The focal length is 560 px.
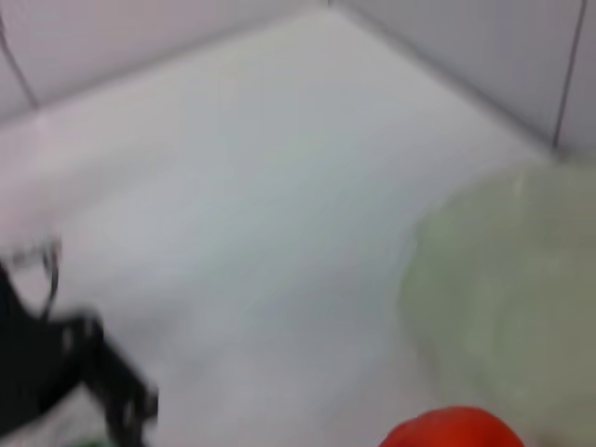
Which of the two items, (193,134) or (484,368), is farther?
(193,134)

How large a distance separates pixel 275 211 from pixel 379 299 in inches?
5.43

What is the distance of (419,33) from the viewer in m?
0.63

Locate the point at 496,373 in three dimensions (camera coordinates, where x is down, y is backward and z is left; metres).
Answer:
(0.098, -0.372, -0.126)

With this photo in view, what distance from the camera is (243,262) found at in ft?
1.57

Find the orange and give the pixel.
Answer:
[453,429]

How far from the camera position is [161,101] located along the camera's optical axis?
676 mm

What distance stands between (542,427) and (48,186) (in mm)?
507

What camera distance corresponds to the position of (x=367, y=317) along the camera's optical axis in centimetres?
42.0

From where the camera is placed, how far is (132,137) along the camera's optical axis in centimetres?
63.3

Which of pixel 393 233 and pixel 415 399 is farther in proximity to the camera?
pixel 393 233

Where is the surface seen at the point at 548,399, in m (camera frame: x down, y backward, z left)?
(0.109, -0.353, -0.152)

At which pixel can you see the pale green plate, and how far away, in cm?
[507, 308], 40.1 cm

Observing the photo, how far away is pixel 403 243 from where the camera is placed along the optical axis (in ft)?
1.52

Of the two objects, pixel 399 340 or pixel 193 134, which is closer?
pixel 399 340

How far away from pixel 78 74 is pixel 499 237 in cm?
55.1

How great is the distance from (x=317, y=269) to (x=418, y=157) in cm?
15.8

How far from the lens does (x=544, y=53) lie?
0.47 m

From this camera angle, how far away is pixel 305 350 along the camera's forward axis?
40.9 centimetres
